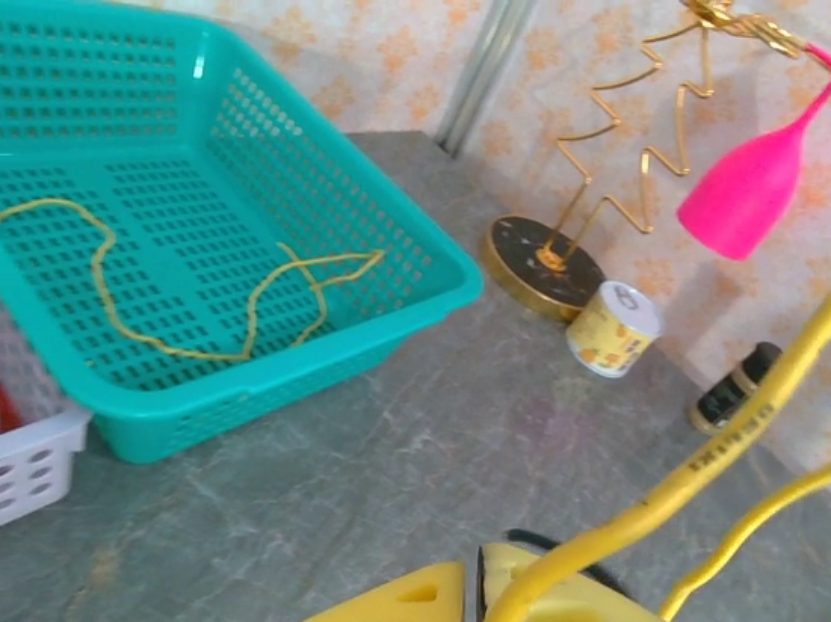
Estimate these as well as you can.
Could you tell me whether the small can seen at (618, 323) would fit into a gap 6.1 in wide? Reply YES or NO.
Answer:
YES.
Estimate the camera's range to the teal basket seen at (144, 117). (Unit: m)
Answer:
Approx. 0.490 m.
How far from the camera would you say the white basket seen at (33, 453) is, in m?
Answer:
Approx. 0.251 m.
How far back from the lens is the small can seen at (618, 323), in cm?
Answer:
Approx. 55.0 cm.
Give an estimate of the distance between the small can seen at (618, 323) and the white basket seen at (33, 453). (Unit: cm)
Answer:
Approx. 44.6 cm.
